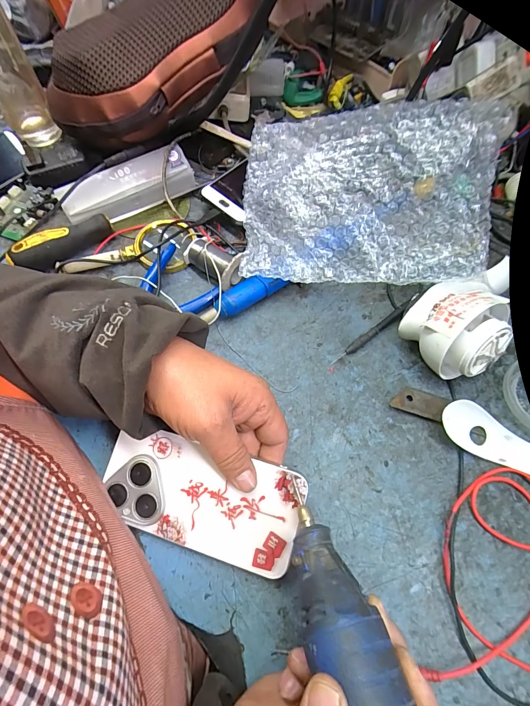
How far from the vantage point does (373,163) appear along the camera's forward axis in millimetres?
300

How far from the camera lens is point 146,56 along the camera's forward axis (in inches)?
13.81

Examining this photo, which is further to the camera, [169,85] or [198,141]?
[198,141]

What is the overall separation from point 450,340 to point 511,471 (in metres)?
0.130

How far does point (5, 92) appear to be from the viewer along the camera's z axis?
457 mm

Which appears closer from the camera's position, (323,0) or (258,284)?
(258,284)

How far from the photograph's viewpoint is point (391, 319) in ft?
1.152

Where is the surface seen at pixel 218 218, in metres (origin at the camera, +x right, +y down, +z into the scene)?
(-0.055, -0.161, 0.403)

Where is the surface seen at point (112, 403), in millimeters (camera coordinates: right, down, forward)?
(-105, 35, 231)

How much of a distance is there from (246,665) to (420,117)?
45.3cm

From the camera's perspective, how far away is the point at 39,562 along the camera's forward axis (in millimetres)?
153

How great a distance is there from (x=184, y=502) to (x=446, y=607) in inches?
8.44

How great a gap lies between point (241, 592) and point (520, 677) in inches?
8.09

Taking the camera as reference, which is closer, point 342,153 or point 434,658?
point 434,658

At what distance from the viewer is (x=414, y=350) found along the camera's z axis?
343 millimetres

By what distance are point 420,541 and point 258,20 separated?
472mm

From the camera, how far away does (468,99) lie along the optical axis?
27.8 centimetres

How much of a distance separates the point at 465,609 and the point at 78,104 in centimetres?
60.2

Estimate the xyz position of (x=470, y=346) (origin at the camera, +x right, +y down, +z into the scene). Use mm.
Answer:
(167, -5, 274)

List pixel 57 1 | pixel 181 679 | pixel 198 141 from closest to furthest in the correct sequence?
pixel 181 679 → pixel 198 141 → pixel 57 1

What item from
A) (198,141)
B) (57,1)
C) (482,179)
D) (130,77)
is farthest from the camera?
(57,1)

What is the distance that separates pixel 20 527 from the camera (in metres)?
0.152

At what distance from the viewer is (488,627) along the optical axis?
0.818ft
